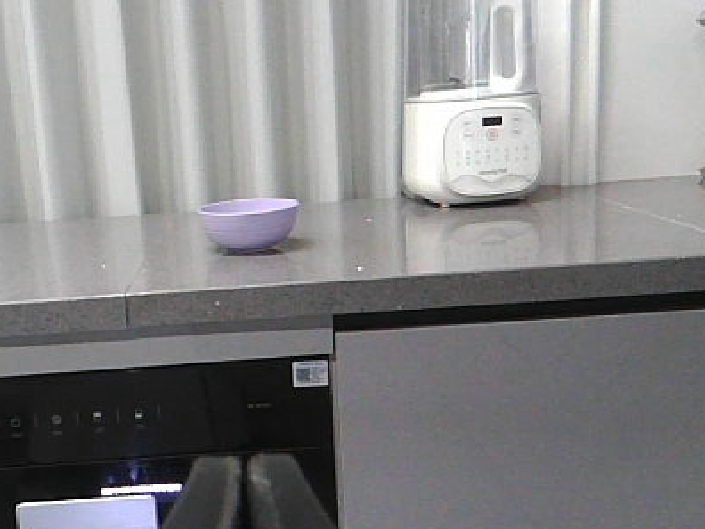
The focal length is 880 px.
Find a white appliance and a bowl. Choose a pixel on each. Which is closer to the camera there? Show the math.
White appliance: at (470, 118), depth ≈ 131.8 cm
Bowl: at (253, 221), depth ≈ 108.8 cm
Compare the depths: 108.8 < 131.8
Closer: bowl
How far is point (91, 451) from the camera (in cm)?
101.0
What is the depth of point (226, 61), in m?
1.541
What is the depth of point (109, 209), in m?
1.575
